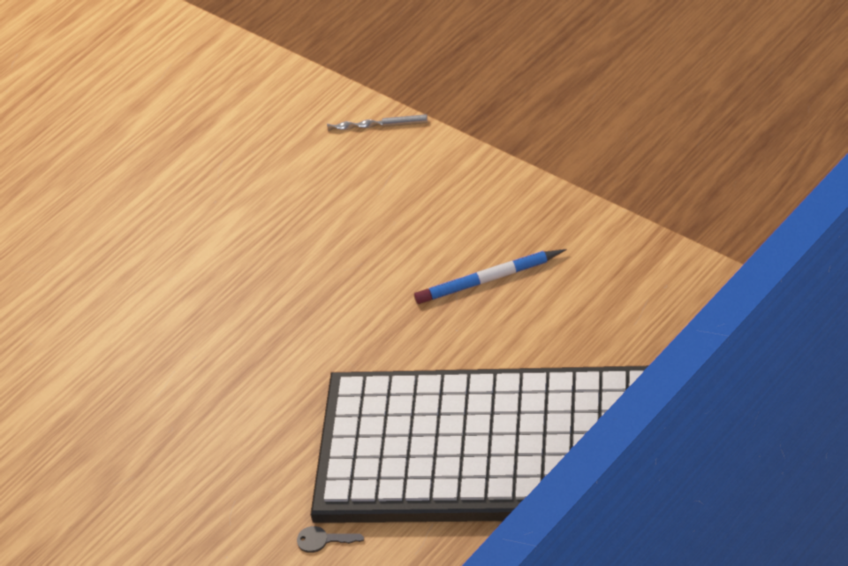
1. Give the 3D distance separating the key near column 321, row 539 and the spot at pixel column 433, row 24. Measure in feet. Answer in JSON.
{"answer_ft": 5.6}
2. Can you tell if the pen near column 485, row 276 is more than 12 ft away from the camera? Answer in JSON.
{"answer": false}
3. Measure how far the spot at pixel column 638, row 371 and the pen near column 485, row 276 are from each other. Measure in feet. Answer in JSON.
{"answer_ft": 0.5}
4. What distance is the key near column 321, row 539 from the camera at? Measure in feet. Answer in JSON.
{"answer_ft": 4.9}
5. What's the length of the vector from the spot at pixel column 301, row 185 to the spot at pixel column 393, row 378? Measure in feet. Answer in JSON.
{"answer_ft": 0.8}
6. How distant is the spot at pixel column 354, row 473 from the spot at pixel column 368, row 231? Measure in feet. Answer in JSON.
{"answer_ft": 0.8}
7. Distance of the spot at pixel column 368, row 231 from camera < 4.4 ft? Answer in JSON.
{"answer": false}
